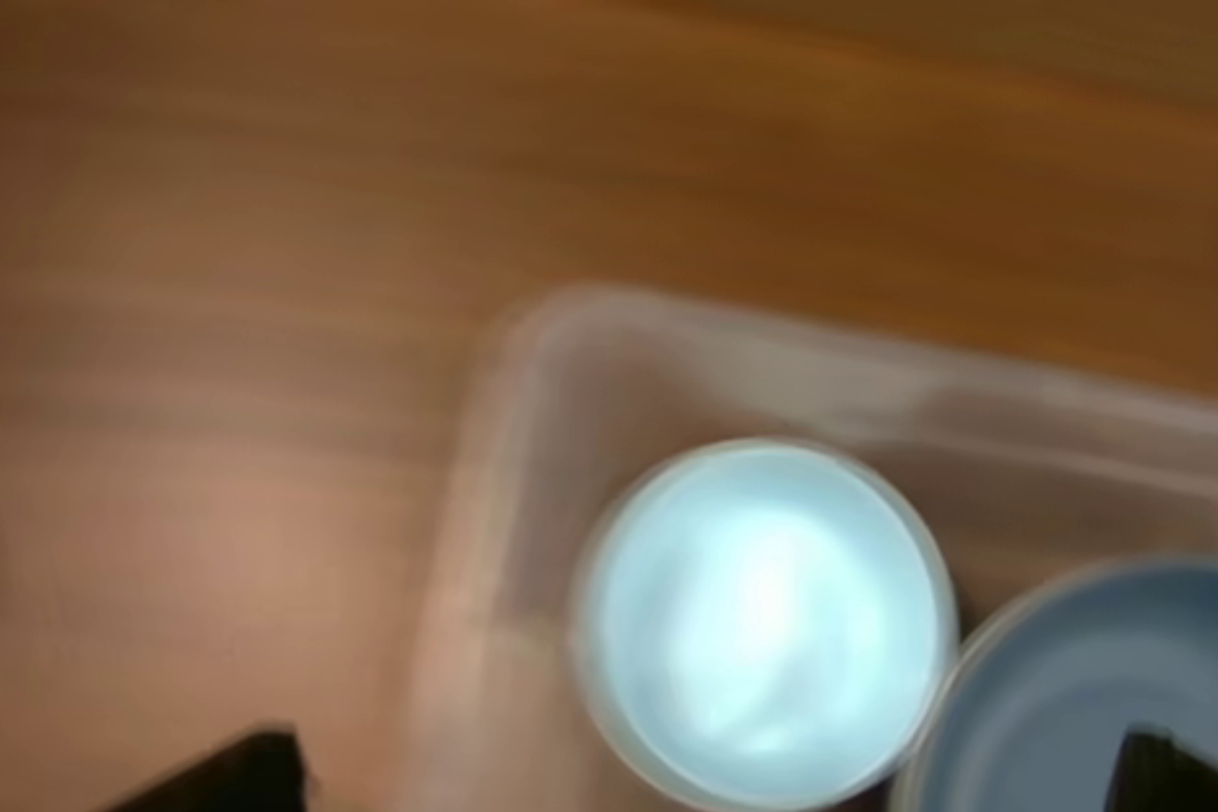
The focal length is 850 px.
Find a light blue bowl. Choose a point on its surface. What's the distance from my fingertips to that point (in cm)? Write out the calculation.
Where the fingertips would meet: pixel (706, 769), depth ≈ 9.5 cm
Light blue bowl: pixel (766, 633), depth ≈ 32.0 cm
Forward = object depth - fingertip depth = 32.0 - 9.5 = 22.5 cm
Right of the fingertips ≈ 2.0 cm
Down from the fingertips ≈ 2.8 cm
Total distance = √(forward² + right² + down²) = √(22.5² + 2.0² + 2.8²) = 22.8 cm
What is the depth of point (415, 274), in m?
0.371
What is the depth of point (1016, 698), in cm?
31.7
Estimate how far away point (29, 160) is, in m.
0.373
